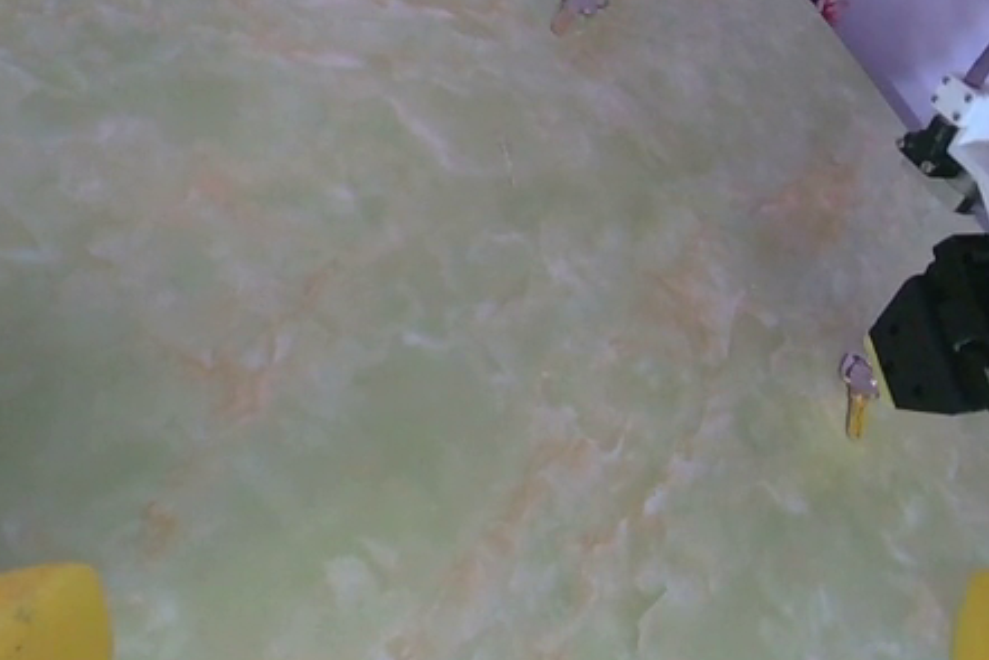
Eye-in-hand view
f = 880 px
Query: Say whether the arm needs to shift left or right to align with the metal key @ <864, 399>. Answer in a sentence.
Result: Compared with the jaws, the metal key @ <864, 399> is off to the right.
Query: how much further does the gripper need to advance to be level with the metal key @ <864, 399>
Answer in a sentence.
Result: Looking down the gripper's axis, the fingertips are behind the metal key @ <864, 399> by 0.284 m.
